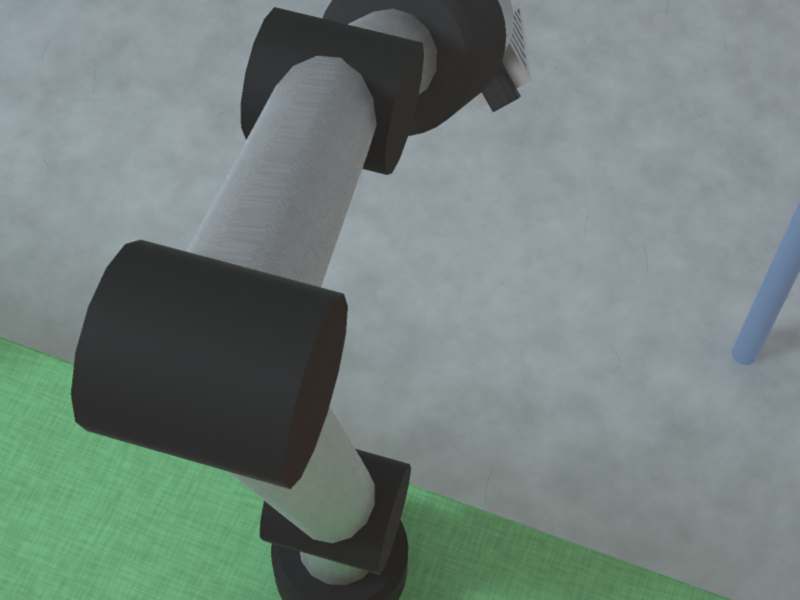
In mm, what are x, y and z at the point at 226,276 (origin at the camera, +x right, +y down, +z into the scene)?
(-44, -6, 366)

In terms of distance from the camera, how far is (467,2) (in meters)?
0.61

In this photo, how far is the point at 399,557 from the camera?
0.71m

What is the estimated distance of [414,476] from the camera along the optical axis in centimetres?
149.6

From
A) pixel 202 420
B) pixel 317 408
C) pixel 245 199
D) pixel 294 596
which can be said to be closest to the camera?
pixel 202 420

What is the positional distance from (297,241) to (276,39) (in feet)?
0.48

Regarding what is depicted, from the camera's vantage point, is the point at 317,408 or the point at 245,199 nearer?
the point at 317,408

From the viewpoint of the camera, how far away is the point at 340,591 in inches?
27.79

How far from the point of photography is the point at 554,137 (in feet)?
5.62

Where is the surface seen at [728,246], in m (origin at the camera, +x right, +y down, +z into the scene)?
(0.372, -0.061, 1.640)

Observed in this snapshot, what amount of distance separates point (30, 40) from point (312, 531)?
1.31 metres

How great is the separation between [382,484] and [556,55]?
1209mm

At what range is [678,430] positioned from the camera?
5.007 ft

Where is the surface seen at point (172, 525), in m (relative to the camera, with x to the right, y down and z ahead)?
(-0.119, 0.118, 0.758)

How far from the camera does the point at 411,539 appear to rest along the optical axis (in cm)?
75.6

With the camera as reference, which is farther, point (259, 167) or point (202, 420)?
point (259, 167)

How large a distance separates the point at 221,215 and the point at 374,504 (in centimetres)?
25.5

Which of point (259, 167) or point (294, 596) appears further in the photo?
point (294, 596)

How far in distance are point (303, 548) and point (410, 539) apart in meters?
0.11

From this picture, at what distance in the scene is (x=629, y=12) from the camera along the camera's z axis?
71.23 inches

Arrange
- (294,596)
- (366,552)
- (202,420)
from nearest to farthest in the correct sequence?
1. (202,420)
2. (366,552)
3. (294,596)

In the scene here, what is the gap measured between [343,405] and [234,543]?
2.566 ft

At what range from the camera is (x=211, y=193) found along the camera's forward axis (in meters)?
1.67
